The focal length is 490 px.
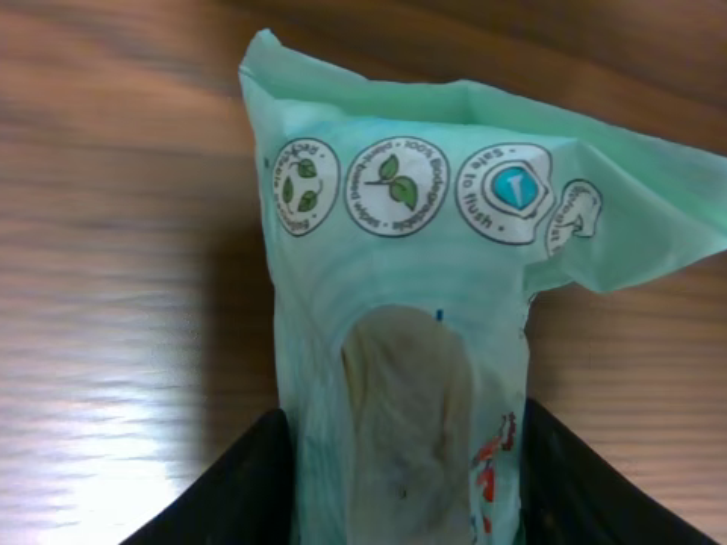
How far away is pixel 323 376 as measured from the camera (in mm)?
79

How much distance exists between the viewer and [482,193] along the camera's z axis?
7.7 cm

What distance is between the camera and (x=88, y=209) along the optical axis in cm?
9.8

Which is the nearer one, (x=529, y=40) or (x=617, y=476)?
(x=617, y=476)

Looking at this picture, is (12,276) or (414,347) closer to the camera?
(414,347)

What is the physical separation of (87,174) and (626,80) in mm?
119

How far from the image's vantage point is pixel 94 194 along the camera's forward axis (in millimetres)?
98

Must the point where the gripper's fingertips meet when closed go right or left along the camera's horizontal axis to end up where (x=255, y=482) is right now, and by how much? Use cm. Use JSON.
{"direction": "left", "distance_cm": 2.1}

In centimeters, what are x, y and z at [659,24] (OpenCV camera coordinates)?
(7.0, -5.9, 11.1)

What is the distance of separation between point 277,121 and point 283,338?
0.04 metres

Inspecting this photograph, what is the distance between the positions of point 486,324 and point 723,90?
0.10 m

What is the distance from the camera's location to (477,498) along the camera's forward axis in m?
0.07

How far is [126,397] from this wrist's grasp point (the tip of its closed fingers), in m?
0.05

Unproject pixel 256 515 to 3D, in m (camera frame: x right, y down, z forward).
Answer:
(-0.015, 0.035, 0.072)

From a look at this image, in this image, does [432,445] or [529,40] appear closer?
[432,445]

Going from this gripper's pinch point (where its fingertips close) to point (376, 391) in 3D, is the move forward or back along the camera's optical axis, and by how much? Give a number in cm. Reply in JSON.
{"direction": "back", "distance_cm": 2.0}

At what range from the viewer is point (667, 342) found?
0.385 ft

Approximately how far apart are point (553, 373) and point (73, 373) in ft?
0.34

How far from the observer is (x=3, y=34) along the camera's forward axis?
9.4cm

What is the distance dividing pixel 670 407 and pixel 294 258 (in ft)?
0.34

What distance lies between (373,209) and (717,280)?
9.8 cm

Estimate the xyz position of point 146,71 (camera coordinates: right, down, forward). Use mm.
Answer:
(-42, -39, 98)

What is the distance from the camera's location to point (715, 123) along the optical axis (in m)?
0.12

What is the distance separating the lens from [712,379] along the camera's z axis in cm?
12.0

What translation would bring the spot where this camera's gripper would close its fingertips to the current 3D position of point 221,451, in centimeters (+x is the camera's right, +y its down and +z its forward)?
(-3.5, 0.3, 1.0)
